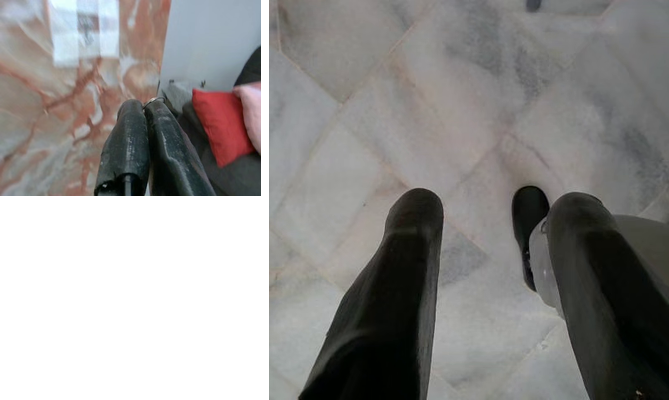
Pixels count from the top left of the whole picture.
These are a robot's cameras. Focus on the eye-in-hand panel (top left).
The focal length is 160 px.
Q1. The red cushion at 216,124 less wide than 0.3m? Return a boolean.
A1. true

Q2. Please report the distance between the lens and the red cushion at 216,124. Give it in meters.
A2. 0.804m

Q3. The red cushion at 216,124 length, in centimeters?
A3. 34.7cm

